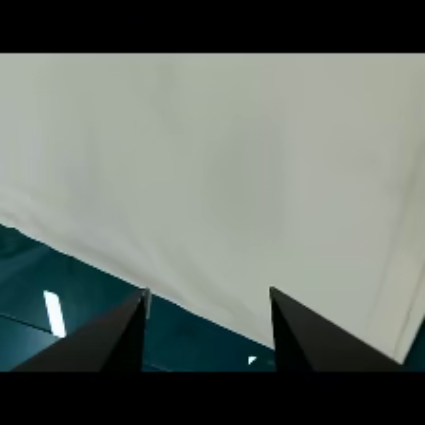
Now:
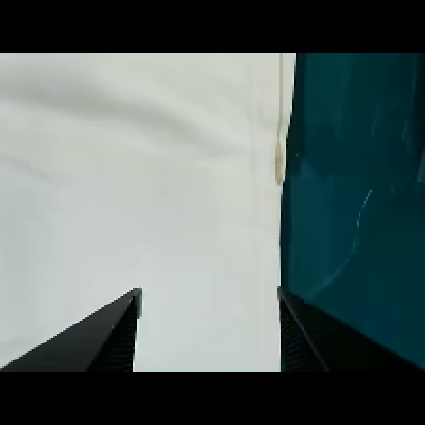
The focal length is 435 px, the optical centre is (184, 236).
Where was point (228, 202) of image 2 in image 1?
out of view
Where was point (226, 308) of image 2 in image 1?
[339, 163]
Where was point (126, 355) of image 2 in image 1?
on the gripper
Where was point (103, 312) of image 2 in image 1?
on the gripper
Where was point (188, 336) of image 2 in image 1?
[277, 207]
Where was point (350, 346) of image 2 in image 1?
on the gripper
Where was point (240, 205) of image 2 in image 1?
out of view
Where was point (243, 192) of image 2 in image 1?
out of view
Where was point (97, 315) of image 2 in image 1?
on the gripper
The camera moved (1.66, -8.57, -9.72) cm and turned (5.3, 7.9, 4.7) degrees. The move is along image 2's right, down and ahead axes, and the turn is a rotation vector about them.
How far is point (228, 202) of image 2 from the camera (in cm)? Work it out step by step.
Match in image 1: out of view, so can't triangulate
Depth ≈ 33.7 cm
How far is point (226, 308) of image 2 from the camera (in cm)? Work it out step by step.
Match in image 1: (339, 163)
Lens distortion: small
Without the rotation = (339, 163) rotated by (-5.3, -7.9, -4.7) degrees = (268, 196)
Disparity in y = 196 - 308 = -112 px
Pixels from centre = 196 - 236 = -40 px
Depth = (focal length × move down - pixels from centre × move ahead) / disparity = (435 × (-8.57) - (-40) × (-9.72)) / (-112) = (-3727.95 - 388.8) / (-112) = -4116.75 / (-112) = 36.8 cm
